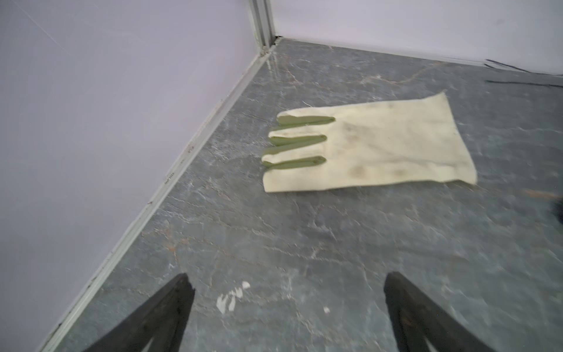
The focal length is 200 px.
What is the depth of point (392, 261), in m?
0.200
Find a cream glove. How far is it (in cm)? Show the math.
Position in the image: (380, 146)
Edge pixels: (269, 146), (462, 138)
Apparent size = sqrt((462 - 269)^2 + (146 - 138)^2) = 193 px
Physical size: about 24.8 cm
Distance = focal length * physical size / apparent size = 200 * 24.8 / 193 = 25.7 cm
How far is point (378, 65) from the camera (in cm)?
33.7
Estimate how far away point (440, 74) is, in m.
0.307
